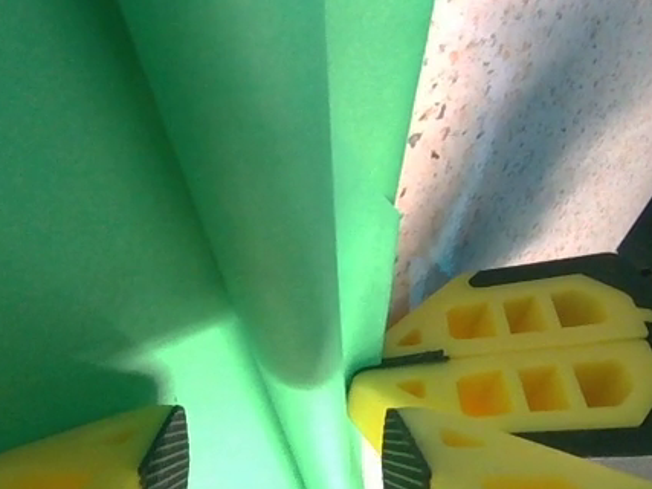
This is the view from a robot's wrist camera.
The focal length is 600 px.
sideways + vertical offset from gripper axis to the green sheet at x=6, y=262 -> 3.0 centimetres left, then 4.0 centimetres up
